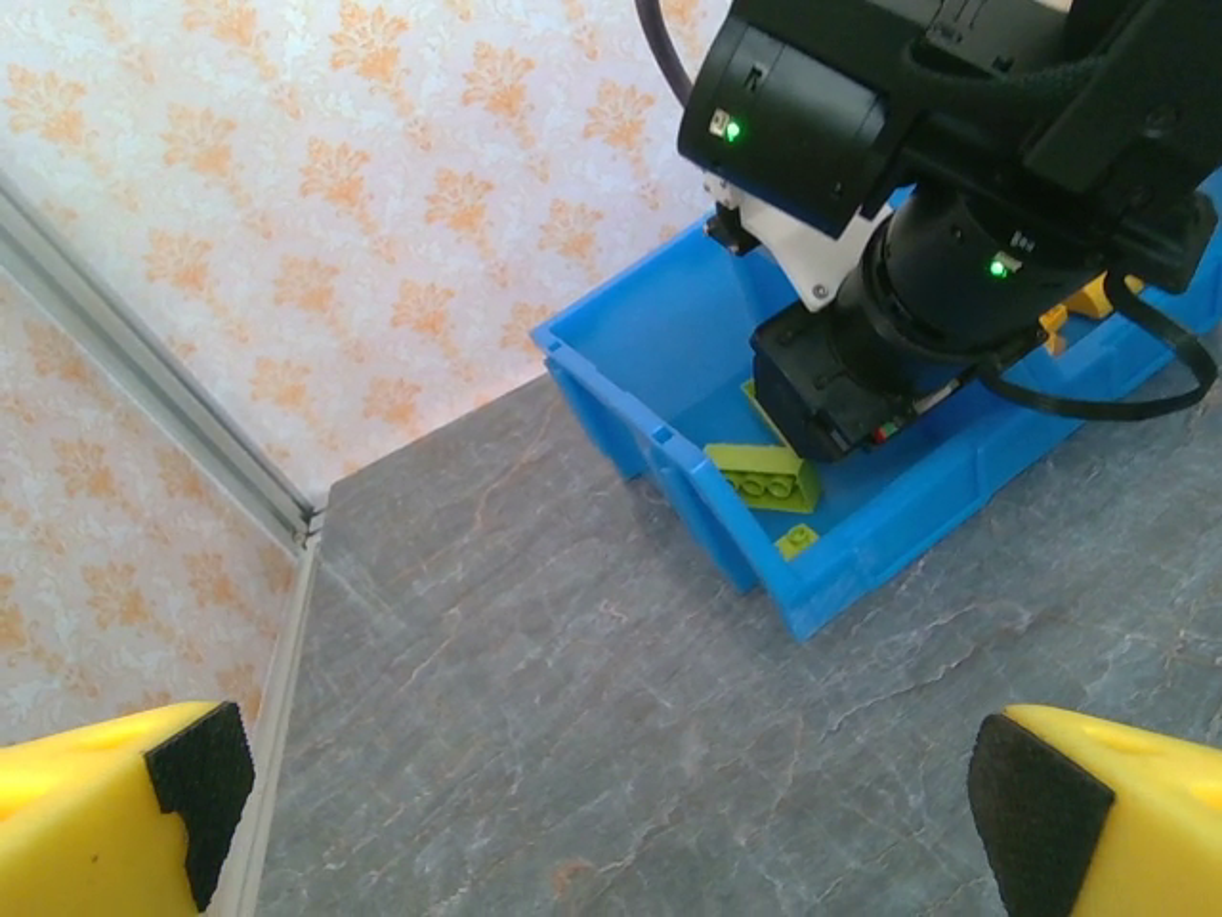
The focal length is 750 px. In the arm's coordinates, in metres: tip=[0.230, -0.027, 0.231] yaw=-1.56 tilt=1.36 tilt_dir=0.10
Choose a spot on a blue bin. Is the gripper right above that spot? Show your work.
Blue bin: at (646, 358)
Spot straight below the gripper: below the image
Error right in the image ≈ -0.049 m
Error up in the image ≈ 0.382 m
Image right, in the arm's axes = (cos(yaw), sin(yaw)) = (cos(-1.56), sin(-1.56)) = (0.011, -1.000)
Image up, in the arm's axes = (-sin(yaw), cos(yaw)) = (1.000, 0.011)
Move = error right × image right + error up × image up = -0.049 × (0.011, -1.000) + 0.382 × (1.000, 0.011) = (0.381, 0.053) m
New position = tip + move = (0.230, -0.027) + (0.381, 0.053) = (0.611, 0.026) m
Length of the move = √(0.381² + 0.053²) = 0.385 m
Lined up (within 0.02 m)? 0.385 ≥ 0.02, so no
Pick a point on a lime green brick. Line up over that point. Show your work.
Lime green brick: at (766, 476)
Spot straight below the gripper: below the image
Error right in the image ≈ 0.006 m
Error up in the image ≈ 0.266 m
Image right, in the arm's axes = (cos(yaw), sin(yaw)) = (cos(-1.56), sin(-1.56)) = (0.011, -1.000)
Image up, in the arm's axes = (-sin(yaw), cos(yaw)) = (1.000, 0.011)
Move = error right × image right + error up × image up = 0.006 × (0.011, -1.000) + 0.266 × (1.000, 0.011) = (0.266, -0.003) m
New position = tip + move = (0.230, -0.027) + (0.266, -0.003) = (0.496, -0.030) m
Length of the move = √(0.266² + (-0.003)²) = 0.266 m
Already lined up (within 0.02 m)? 0.266 ≥ 0.02, so no
